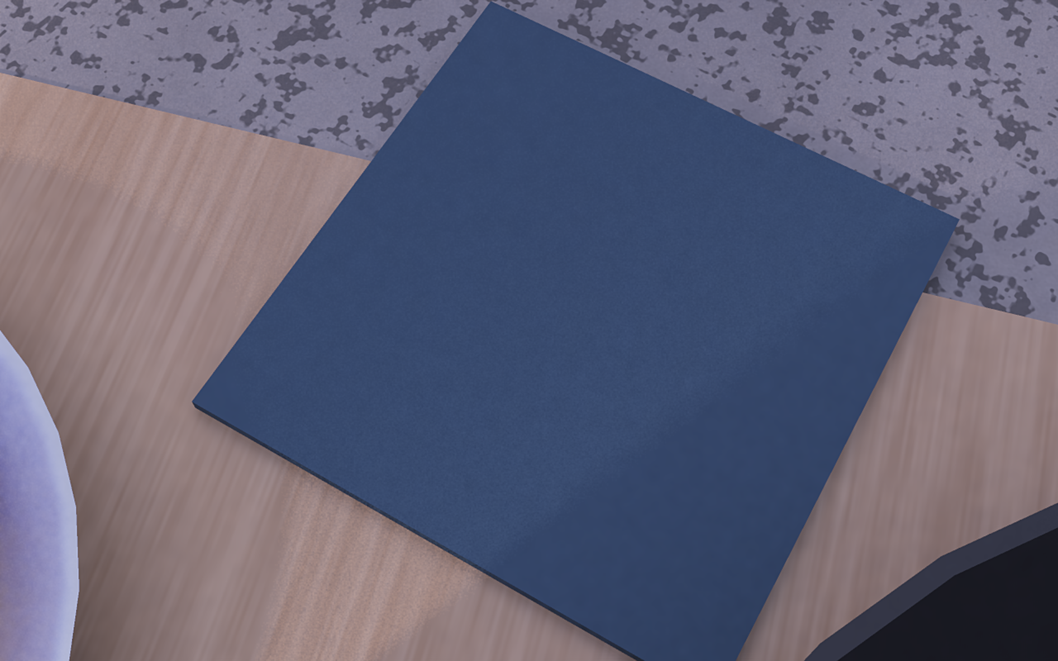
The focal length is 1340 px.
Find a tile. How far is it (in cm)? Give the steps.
Position in the image: (587, 337)
Opposite edges: (338, 206), (837, 459)
Size in pixels = √((837 − 338)² + (459 − 206)²) = 559 px
True size ≈ 10.2 cm
Depth = focal length × true size ÷ size in pixels = 1340 × 10.2 ÷ 559 = 24.5 cm
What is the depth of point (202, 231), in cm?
25.3
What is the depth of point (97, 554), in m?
0.226
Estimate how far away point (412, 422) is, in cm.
23.3
